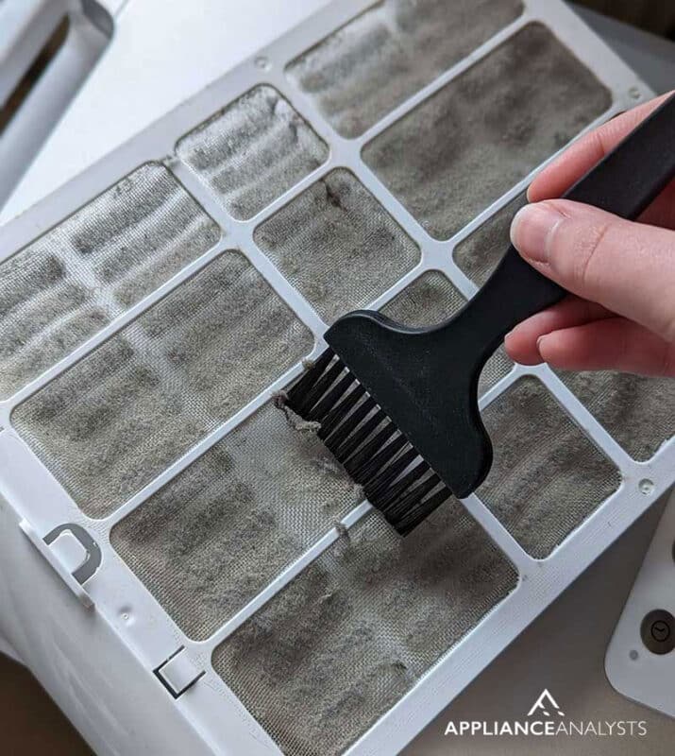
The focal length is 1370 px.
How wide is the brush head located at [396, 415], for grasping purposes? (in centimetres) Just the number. 5.5
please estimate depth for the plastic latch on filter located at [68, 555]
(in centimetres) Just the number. 35.8
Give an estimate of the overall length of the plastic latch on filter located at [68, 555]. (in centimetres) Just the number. 2.8
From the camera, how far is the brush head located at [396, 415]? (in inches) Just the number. 14.4
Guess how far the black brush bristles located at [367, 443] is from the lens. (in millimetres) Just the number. 374
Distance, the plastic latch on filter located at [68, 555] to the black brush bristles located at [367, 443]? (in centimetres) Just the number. 8.5
